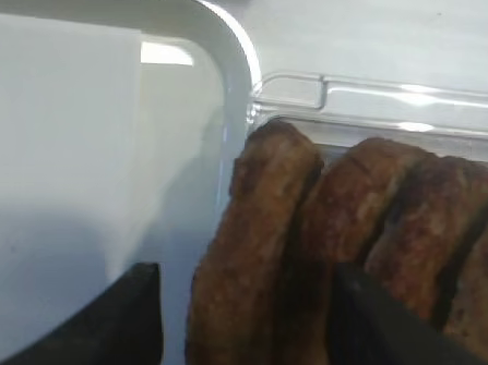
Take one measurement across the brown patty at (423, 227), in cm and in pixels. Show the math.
True size ≈ 2.1 cm
Endpoints: (391, 211), (466, 249)
Apparent size = √((466 − 391)² + (249 − 211)²) = 84 px
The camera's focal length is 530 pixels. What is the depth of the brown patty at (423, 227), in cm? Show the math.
Distance from the camera = focal length × true size ÷ apparent size = 530 × 2.1 ÷ 84 = 13.2 cm
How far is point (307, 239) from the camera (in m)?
0.131
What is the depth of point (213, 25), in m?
0.177
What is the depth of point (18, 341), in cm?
19.7
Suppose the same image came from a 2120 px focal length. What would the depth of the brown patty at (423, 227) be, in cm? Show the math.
Distance from the camera = focal length × true size ÷ apparent size = 2120 × 2.1 ÷ 84 = 53.0 cm
